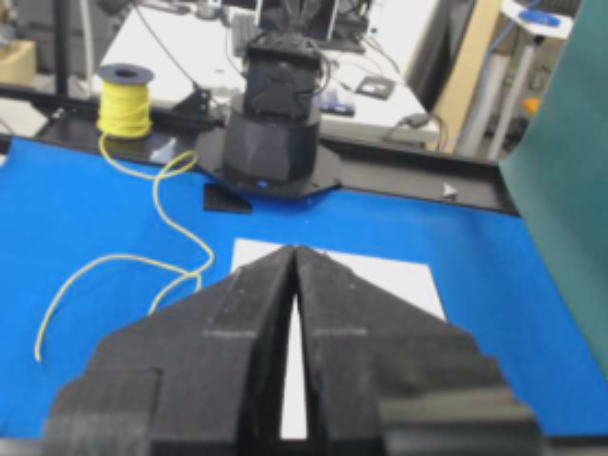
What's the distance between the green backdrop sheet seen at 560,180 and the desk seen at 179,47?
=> 83 centimeters.
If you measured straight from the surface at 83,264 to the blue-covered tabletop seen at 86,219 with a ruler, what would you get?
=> 8 centimeters.
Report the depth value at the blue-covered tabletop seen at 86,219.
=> 66 centimeters.
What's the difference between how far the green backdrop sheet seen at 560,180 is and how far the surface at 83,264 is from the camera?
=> 11 centimeters.
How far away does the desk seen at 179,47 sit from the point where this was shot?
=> 125 centimeters.
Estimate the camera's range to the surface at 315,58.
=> 65 centimeters.
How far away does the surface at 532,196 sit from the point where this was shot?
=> 77 centimeters.
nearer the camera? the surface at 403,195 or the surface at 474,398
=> The surface at 474,398.
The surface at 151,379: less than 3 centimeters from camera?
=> Nope.
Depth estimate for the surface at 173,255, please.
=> 63 centimeters.
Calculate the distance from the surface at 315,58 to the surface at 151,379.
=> 62 centimeters.
